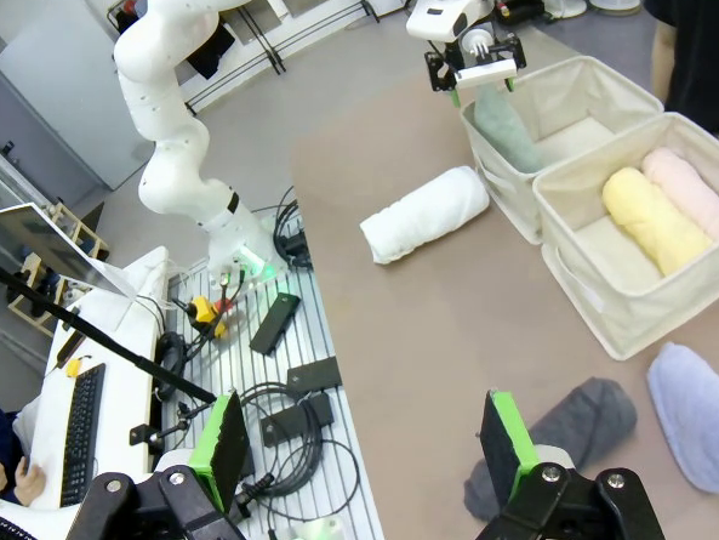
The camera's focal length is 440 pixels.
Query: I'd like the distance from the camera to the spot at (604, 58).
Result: It's 217.5cm away.
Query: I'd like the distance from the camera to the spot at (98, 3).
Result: It's 306.2cm away.
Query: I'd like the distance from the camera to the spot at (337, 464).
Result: It's 72.3cm away.
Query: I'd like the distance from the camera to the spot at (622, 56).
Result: It's 212.2cm away.
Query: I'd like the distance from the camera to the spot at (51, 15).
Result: It's 280.4cm away.
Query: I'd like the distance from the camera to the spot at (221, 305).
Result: It's 101.3cm away.
